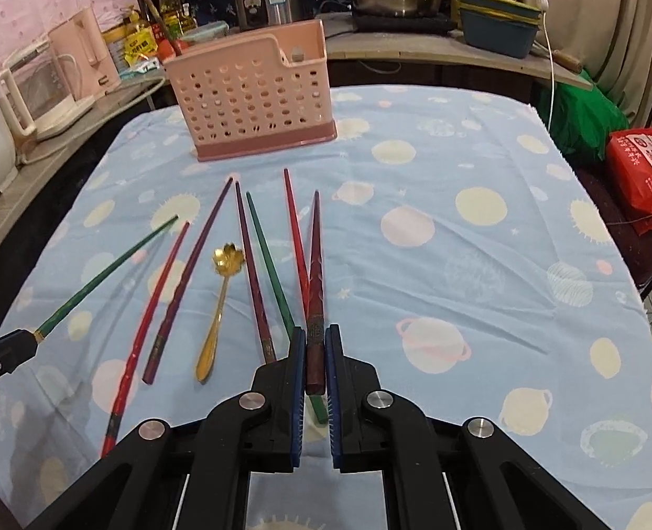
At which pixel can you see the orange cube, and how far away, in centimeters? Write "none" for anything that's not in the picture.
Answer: none
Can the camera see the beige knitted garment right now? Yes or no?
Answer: no
Locate a green chopstick and estimate the distance from the camera (centimeters). Write "none" for anything that's not in the picture.
Answer: (105, 272), 28 centimeters
Distance of the holder from the lens? Write "none" for anything that's not in the picture.
Answer: 34 centimeters
What's the range from the camera to the surface at (154, 257)?
Answer: 29 centimeters
